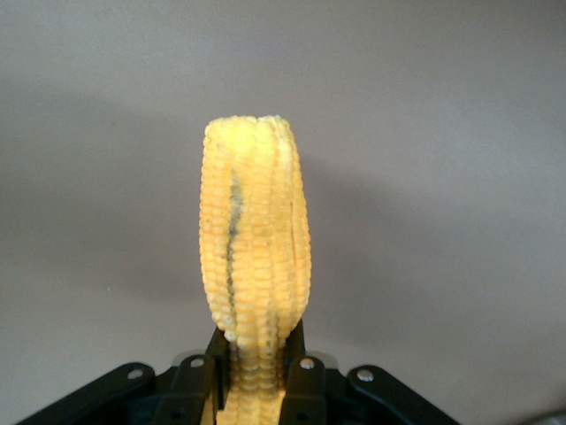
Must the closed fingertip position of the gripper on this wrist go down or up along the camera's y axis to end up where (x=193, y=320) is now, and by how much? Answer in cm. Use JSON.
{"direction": "down", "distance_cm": 4.0}

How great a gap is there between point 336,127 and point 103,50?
0.188 meters

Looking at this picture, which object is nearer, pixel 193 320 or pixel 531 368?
pixel 193 320

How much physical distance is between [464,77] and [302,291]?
244mm

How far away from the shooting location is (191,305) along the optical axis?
31.5cm

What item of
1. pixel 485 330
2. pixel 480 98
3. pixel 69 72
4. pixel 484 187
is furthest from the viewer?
pixel 485 330

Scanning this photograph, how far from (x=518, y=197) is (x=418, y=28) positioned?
174mm

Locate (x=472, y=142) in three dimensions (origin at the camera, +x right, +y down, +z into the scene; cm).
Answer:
(16.1, -6.1, 29.2)

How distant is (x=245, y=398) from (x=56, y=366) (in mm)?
287

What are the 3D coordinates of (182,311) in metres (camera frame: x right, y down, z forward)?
(-0.095, 0.090, 0.316)

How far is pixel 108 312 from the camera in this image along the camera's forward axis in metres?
0.312

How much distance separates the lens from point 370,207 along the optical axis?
0.989ft

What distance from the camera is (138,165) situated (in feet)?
0.912

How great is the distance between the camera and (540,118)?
11.43 inches

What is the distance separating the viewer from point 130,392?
0.102 metres

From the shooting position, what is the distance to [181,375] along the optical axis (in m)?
0.111

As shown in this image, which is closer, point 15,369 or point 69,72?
point 69,72

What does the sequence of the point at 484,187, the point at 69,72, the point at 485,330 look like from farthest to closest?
the point at 485,330 > the point at 484,187 > the point at 69,72

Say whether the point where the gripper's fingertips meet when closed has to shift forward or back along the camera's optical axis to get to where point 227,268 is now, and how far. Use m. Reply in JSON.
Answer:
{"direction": "back", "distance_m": 0.037}

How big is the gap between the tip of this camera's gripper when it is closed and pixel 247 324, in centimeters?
3.9

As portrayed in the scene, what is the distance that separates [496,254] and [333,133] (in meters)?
0.196

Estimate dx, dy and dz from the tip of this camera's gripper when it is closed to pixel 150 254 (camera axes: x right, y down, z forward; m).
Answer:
(-0.107, -0.024, 0.135)

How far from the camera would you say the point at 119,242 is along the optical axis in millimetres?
294

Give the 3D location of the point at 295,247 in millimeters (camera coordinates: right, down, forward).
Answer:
(4, 13, 134)

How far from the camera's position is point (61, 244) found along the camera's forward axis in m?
0.292

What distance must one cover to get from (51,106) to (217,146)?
21.3cm
